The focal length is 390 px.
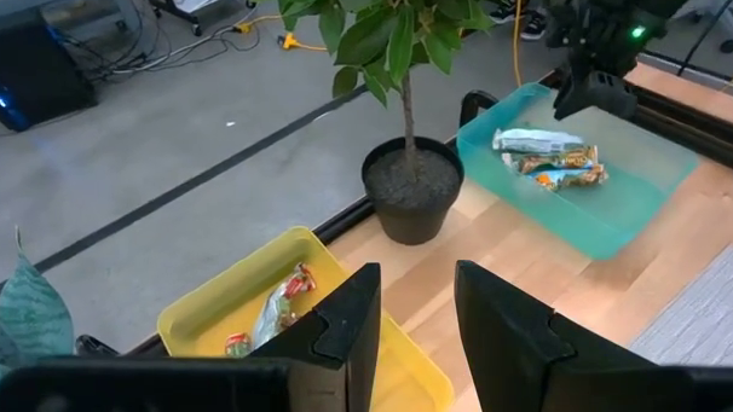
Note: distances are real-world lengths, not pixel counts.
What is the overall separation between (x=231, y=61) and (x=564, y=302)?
2659 millimetres

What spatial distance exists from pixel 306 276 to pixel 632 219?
43.7 cm

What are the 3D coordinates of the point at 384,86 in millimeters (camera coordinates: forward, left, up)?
(295, -13, 90)

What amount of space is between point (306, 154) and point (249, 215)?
43.5 cm

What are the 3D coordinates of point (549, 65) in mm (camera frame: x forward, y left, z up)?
(2306, -1085, 831)

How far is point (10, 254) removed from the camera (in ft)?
5.46

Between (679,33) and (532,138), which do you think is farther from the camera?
(679,33)

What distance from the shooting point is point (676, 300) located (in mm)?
443

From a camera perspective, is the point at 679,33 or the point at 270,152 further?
the point at 679,33

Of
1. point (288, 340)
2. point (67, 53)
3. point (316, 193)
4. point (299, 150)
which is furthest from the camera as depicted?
point (67, 53)

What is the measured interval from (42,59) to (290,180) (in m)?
1.60

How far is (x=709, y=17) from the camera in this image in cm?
247.5

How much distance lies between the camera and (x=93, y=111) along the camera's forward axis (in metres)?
2.34

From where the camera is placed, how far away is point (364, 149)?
1922mm

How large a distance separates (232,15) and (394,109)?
177.9cm

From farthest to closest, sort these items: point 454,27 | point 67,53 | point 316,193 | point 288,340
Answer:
1. point 67,53
2. point 316,193
3. point 454,27
4. point 288,340

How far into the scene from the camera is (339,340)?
0.206 ft

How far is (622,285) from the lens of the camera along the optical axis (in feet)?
1.51

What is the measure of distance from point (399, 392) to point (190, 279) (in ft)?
4.34

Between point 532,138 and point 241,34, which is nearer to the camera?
point 532,138

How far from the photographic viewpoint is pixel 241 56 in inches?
103.66

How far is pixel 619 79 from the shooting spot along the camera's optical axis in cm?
44.3

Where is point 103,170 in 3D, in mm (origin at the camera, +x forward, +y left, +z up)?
(1976, 1330, 177)
